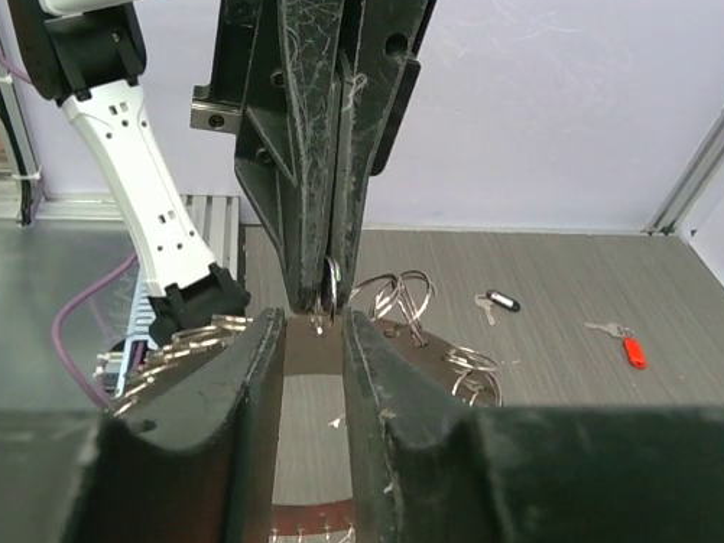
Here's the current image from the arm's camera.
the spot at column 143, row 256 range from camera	51cm
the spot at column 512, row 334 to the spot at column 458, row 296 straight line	9cm
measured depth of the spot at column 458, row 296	79cm
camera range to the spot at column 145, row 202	50cm
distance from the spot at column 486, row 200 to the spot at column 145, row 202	59cm
